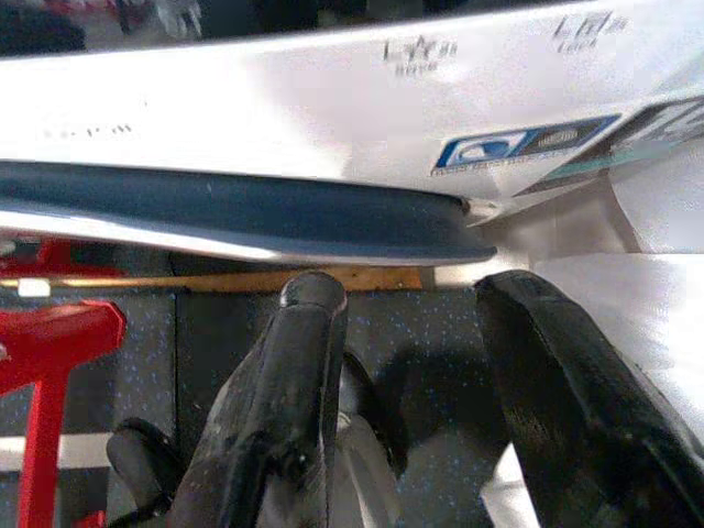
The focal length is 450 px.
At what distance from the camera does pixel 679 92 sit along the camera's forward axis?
0.13 meters

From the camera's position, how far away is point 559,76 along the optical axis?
10.6 centimetres

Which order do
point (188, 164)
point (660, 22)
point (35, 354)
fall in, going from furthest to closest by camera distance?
point (35, 354), point (188, 164), point (660, 22)

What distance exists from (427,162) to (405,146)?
2.0 centimetres

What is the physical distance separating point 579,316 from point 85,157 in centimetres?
12.8

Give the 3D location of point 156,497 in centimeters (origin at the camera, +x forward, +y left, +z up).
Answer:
(58.2, 25.6, -31.2)

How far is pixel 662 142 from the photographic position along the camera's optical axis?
0.18 metres

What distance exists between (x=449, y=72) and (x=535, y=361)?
0.210ft

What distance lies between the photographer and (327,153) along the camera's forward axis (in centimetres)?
13.6

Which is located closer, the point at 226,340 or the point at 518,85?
the point at 518,85

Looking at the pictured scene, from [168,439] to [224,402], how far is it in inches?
26.47

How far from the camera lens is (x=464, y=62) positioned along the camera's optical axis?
0.10 metres

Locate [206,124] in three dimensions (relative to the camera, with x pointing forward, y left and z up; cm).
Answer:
(11.1, 3.6, 3.3)

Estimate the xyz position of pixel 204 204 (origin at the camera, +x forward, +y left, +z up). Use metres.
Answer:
(0.142, 0.047, 0.018)

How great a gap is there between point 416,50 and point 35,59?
72 mm

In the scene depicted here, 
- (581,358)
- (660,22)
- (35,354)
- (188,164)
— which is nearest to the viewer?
(581,358)

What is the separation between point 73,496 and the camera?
654mm

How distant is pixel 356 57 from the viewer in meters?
0.09

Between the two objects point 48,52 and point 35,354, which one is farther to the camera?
point 35,354

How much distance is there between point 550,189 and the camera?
24.7 centimetres

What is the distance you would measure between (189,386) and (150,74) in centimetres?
61.4

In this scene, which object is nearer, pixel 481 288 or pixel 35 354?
pixel 481 288

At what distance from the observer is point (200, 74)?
3.54 inches
